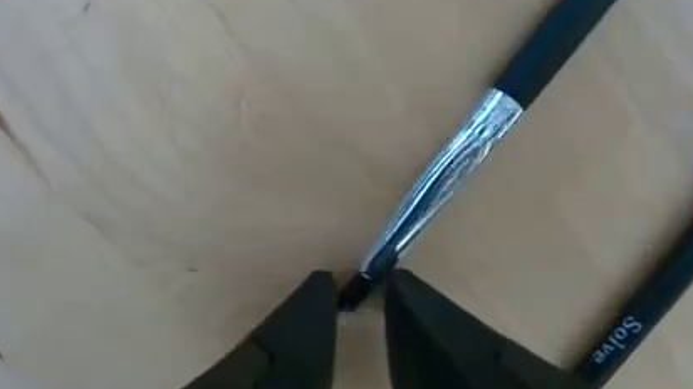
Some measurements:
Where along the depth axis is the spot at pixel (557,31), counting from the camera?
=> approximately 9.4 centimetres
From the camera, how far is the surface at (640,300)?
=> approximately 10.6 centimetres
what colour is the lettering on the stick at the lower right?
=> the lettering is white.
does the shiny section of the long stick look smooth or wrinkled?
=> wrinkled
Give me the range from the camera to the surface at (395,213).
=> approximately 9.8 centimetres
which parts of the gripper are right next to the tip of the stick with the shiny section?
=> fingers
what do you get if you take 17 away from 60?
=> it's 43
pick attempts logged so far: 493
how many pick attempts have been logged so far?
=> 493 pick attempts
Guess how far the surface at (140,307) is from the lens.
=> approximately 9.5 centimetres
